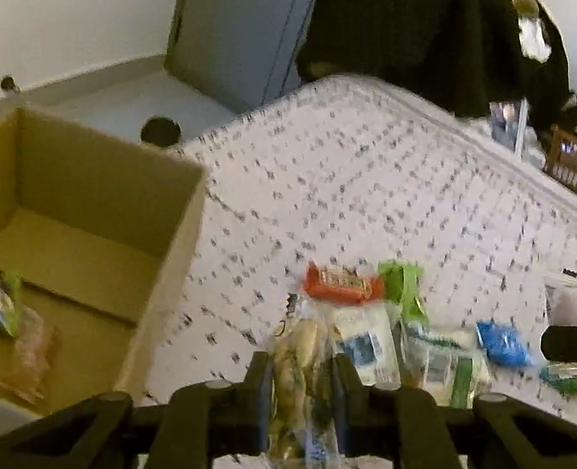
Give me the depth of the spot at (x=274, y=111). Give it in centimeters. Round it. About 56 centimetres.
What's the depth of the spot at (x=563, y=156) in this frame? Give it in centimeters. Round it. About 69 centimetres.
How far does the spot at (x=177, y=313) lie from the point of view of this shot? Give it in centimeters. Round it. About 33 centimetres.
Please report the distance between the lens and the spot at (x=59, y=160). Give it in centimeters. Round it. About 31 centimetres.
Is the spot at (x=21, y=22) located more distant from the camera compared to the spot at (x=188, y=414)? Yep.
